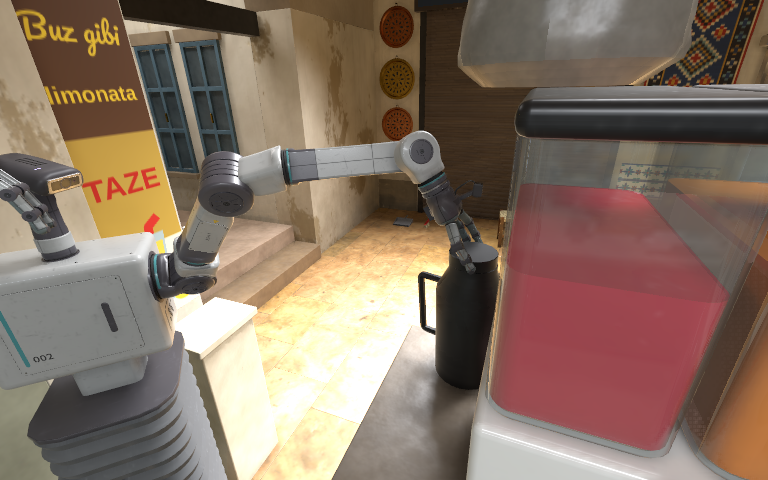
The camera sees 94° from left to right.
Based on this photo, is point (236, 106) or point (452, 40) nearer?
point (236, 106)

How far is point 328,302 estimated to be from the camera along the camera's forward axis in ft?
10.935

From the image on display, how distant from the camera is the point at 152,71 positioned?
4.057 meters

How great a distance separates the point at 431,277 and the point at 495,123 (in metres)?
4.385

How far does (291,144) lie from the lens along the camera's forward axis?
12.323 ft

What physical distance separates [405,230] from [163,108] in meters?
3.299

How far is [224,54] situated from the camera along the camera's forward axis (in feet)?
11.940

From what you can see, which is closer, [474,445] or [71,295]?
[474,445]

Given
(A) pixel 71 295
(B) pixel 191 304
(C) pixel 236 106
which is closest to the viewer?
(A) pixel 71 295

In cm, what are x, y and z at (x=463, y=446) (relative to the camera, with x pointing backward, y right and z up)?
(-67.5, 15.0, -39.1)

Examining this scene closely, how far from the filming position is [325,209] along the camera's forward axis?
4238mm

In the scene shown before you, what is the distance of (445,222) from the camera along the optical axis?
2.238ft

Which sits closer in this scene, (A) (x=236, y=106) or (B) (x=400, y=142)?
(B) (x=400, y=142)

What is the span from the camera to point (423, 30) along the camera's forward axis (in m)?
4.539

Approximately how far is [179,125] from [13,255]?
397.9cm

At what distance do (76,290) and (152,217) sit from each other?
2.623 ft

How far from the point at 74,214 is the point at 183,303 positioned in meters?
0.652

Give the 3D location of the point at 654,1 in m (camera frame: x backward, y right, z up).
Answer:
(-0.570, 0.432, 0.381)

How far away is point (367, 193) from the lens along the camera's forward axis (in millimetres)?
5310

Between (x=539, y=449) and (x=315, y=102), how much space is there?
12.726 ft

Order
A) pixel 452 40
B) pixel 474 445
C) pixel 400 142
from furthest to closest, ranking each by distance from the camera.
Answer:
pixel 452 40
pixel 400 142
pixel 474 445

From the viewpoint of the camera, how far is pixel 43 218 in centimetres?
51.7

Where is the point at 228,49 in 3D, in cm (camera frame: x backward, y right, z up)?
(-360.0, -157.0, 192.3)
